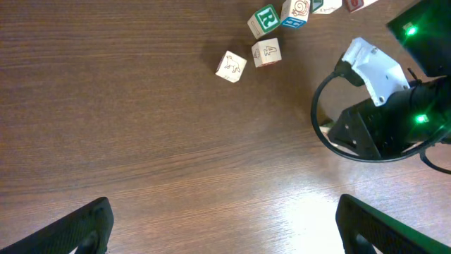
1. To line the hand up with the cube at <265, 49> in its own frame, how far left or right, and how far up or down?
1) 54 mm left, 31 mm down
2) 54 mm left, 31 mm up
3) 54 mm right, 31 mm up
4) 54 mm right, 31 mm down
3) 54 mm right, 31 mm up
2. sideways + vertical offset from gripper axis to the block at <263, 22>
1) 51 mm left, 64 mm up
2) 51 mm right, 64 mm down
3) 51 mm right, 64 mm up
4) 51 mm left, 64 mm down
3) 51 mm right, 64 mm up
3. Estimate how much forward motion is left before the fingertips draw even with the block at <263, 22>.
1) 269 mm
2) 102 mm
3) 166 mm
1) 269 mm
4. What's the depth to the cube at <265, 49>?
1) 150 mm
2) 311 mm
2) 311 mm
